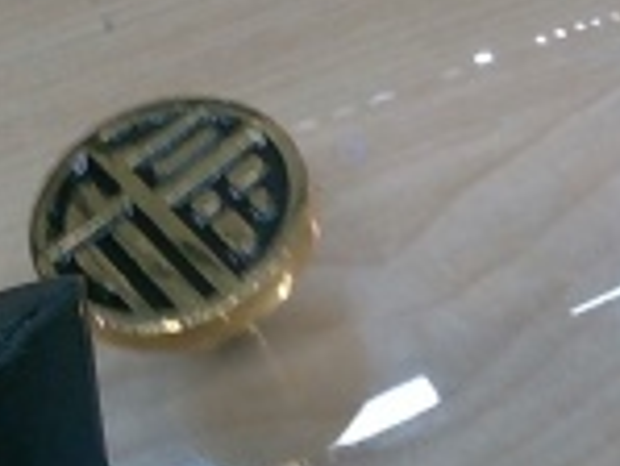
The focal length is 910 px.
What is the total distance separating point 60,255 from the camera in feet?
0.36

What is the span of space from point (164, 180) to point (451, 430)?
0.05 m

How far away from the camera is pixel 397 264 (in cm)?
13.8

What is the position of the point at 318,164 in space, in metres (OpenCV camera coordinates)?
(0.002, -0.011, 0.151)

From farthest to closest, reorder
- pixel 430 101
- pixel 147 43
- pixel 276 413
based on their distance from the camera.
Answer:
pixel 147 43 → pixel 430 101 → pixel 276 413

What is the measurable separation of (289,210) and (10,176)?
74 millimetres

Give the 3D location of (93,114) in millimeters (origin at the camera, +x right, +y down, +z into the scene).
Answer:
(-37, -20, 166)

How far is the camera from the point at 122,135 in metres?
0.12

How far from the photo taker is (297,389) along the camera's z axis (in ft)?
0.43

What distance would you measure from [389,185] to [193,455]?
0.05 meters

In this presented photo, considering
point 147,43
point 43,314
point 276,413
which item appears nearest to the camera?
point 43,314

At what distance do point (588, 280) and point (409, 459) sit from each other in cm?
3.7

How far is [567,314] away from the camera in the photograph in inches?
5.01

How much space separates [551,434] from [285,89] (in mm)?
77

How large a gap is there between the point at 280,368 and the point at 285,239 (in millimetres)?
35

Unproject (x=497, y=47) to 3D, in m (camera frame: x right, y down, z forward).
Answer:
(0.033, -0.032, 0.158)

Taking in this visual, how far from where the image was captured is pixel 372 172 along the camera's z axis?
5.83 inches

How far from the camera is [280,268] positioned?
0.335 ft

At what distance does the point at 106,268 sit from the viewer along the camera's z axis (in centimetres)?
10.6

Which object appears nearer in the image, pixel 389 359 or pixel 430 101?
pixel 389 359

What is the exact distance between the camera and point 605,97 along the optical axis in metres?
0.15

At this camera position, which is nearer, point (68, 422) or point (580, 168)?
point (68, 422)

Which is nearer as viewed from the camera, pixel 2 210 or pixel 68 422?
pixel 68 422
